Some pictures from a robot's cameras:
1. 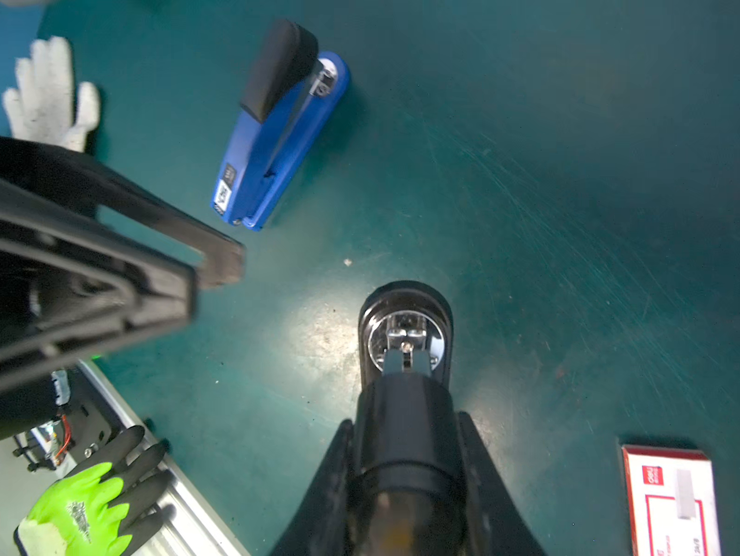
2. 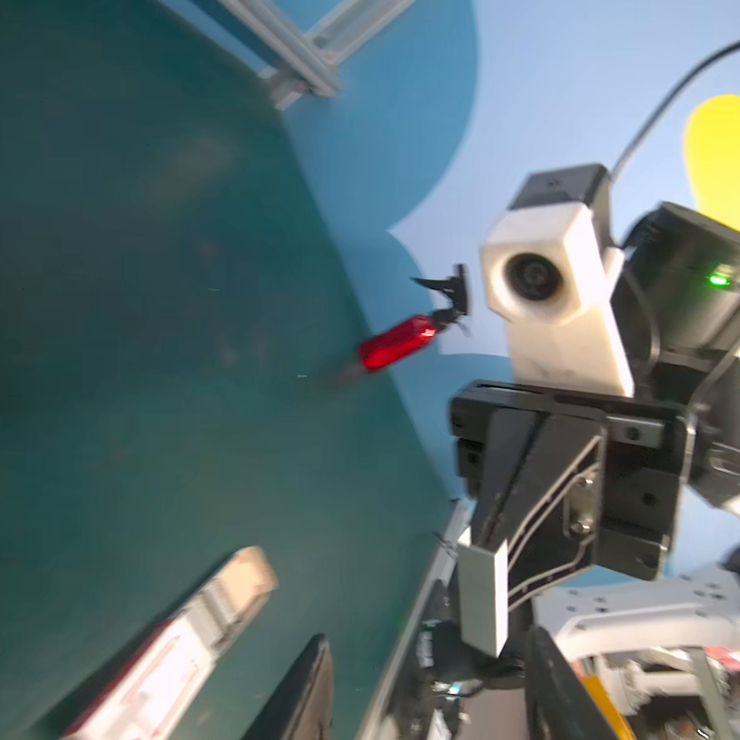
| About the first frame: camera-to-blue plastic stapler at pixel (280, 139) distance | 24.0 cm |
